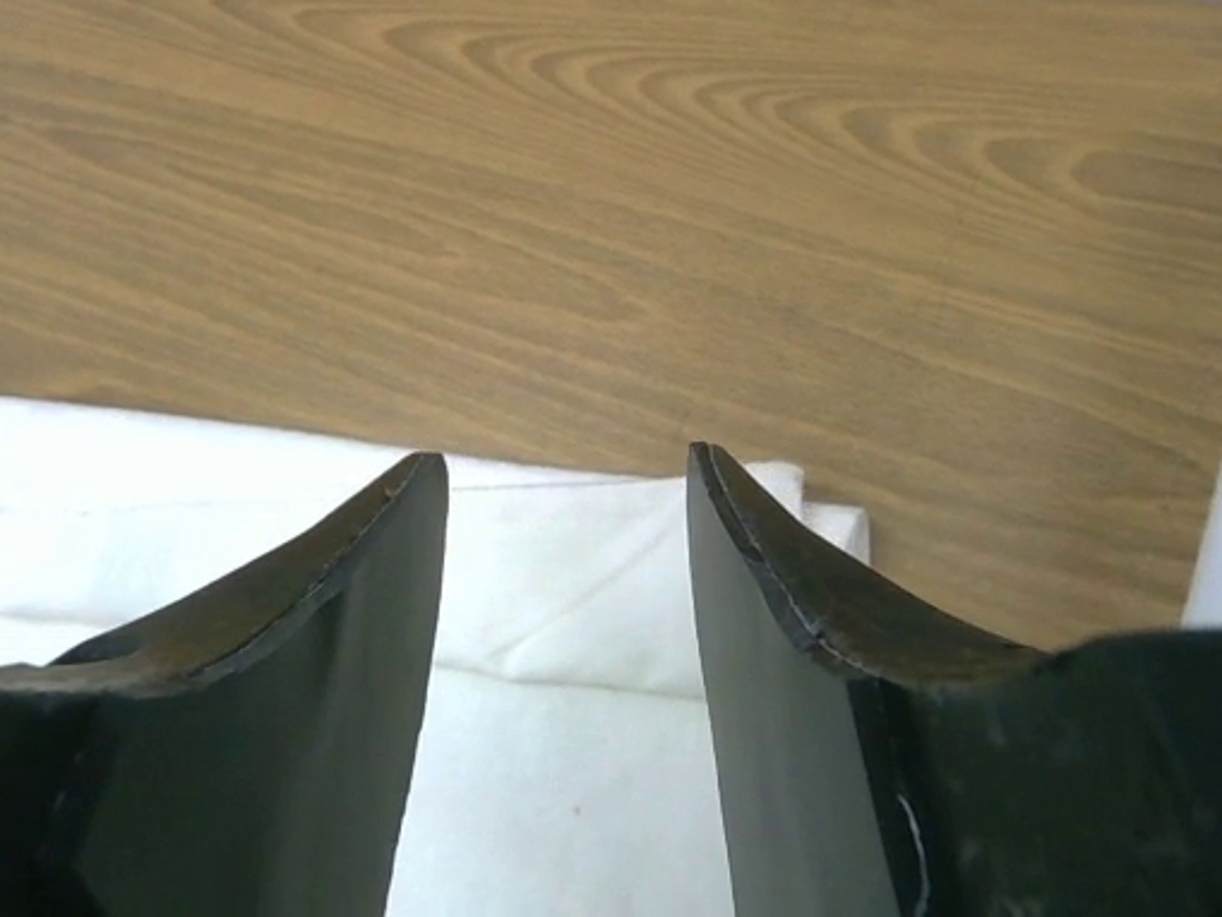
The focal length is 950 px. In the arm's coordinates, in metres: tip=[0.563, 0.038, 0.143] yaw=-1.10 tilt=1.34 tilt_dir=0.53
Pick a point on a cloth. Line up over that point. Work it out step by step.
Cloth: pixel (562, 783)
Spot straight below the gripper: (693, 603)
Gap right in the image ≈ -0.035 m
Gap up in the image ≈ -0.042 m
Image right, in the arm's axes = (cos(yaw), sin(yaw)) = (cos(-1.10), sin(-1.10)) = (0.454, -0.891)
Image up, in the arm's axes = (-sin(yaw), cos(yaw)) = (0.891, 0.454)
Move = gap right × image right + gap up × image up = -0.035 × (0.454, -0.891) + (-0.042) × (0.891, 0.454) = (-0.053, 0.012) m
New position = tip + move = (0.563, 0.038) + (-0.053, 0.012) = (0.510, 0.050) m
Length of the move = √((-0.053)² + 0.012²) = 0.054 m
Lined up already (within 0.02 m)? 0.054 ≥ 0.02, so no
